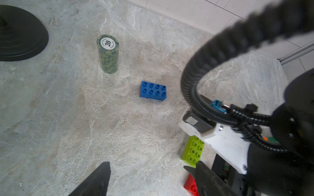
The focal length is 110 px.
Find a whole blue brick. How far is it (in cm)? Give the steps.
Position in the image: (153, 90)
Edges: (139, 88), (166, 93)
Size in pixels = sqrt((166 - 139)**2 + (93 - 88)**2) = 27 px
True size ~ 6.5 cm
Distance = focal length * true size / size in pixels = 110 * 6.5 / 27 = 26.5 cm
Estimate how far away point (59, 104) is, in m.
0.206
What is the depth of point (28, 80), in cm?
20.2
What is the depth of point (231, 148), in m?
0.132
